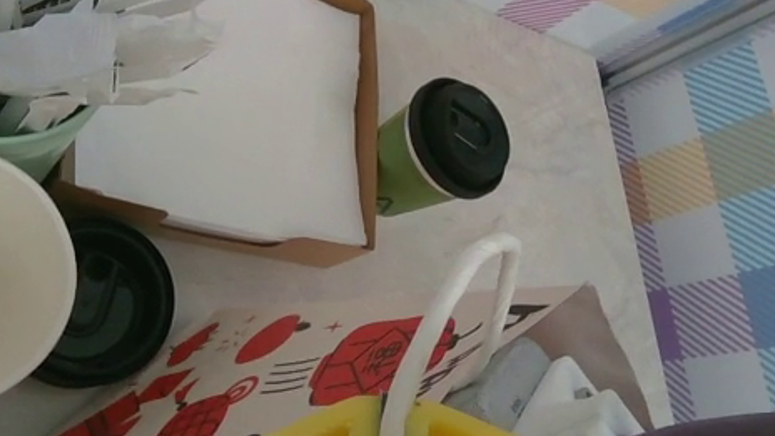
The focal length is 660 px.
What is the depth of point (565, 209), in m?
0.714
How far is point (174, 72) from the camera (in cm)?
21.1
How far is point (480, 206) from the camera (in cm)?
62.5
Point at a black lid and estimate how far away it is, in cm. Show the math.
Position in the image: (122, 306)
Edge pixels: (94, 384), (130, 228)
Apparent span = √((130 − 94)² + (384 − 228)²) = 160 px
Real span ≈ 8.6 cm
Depth = focal length × real span / apparent span = 660 × 8.6 / 160 = 35.5 cm
